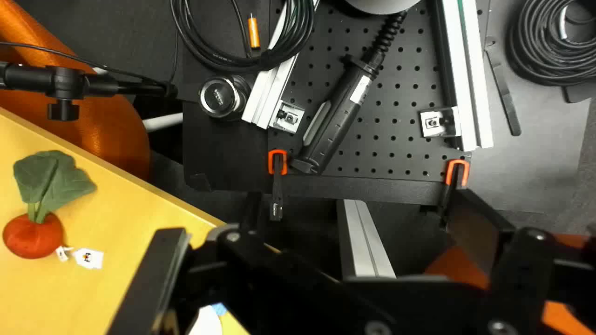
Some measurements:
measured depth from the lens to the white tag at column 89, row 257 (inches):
24.1
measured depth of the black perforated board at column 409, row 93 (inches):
21.2
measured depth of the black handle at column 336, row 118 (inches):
20.5
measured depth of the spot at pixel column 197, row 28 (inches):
21.1
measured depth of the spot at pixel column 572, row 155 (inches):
21.5
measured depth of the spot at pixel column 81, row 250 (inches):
24.1
